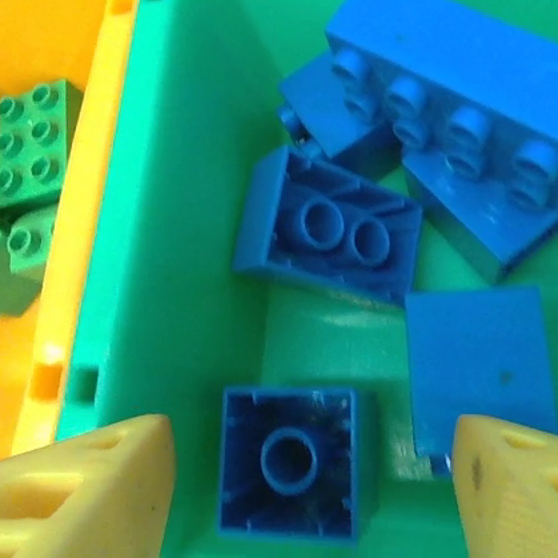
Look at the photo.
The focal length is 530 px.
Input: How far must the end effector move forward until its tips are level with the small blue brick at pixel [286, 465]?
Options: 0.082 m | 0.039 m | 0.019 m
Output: 0.019 m
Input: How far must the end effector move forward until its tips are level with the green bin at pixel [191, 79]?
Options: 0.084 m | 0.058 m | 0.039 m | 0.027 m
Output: 0.058 m
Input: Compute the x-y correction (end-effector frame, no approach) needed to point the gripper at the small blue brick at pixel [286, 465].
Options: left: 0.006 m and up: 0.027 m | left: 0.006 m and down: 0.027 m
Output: left: 0.006 m and down: 0.027 m
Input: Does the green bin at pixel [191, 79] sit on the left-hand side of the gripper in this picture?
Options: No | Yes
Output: Yes
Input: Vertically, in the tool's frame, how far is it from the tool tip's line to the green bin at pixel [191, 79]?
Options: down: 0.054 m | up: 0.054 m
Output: up: 0.054 m
